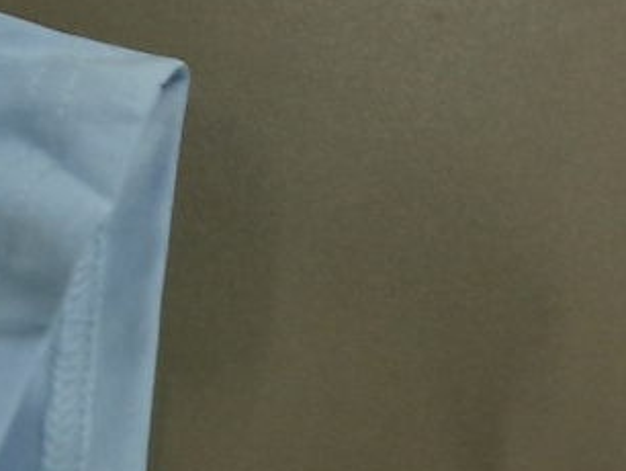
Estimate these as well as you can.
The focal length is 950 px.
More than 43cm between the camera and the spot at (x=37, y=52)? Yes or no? No
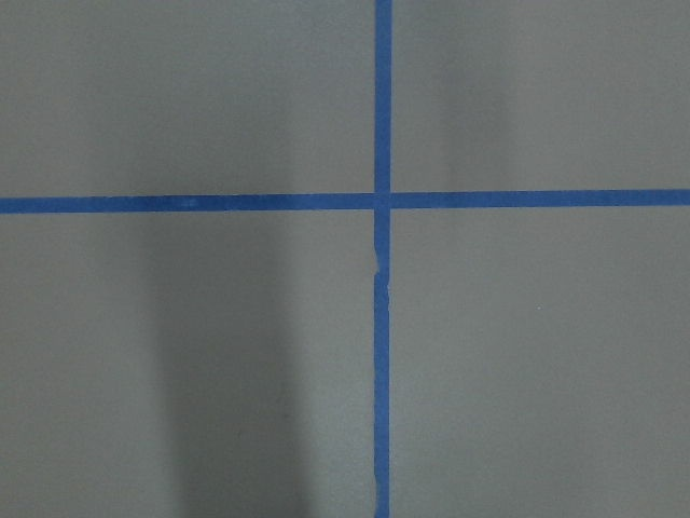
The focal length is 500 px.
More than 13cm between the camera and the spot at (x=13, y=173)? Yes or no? Yes
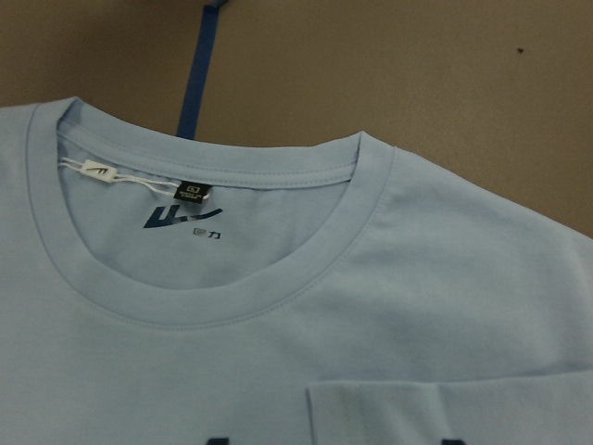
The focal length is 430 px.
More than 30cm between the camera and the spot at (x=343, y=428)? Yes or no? No
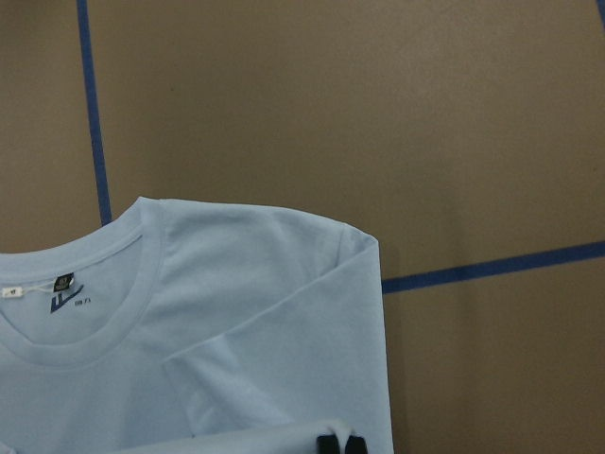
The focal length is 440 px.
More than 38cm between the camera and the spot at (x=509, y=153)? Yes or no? No
